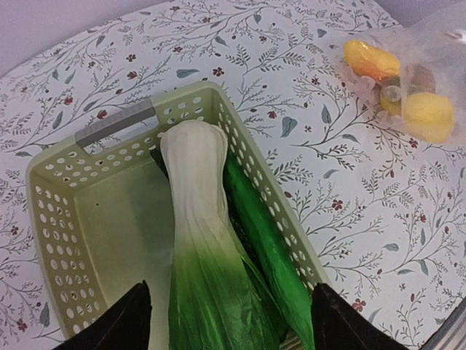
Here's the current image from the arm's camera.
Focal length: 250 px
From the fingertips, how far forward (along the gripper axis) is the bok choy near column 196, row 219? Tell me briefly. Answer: Around 9.2 cm forward.
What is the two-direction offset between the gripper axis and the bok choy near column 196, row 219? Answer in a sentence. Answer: The gripper should go 2.7 cm to the left and 2.7 cm down.
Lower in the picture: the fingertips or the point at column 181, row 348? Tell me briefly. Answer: In the picture, the point at column 181, row 348 appears lower than the fingertips.
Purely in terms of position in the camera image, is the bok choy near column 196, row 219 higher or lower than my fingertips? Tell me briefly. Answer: In the camera image, the bok choy near column 196, row 219 appears higher than the fingertips.
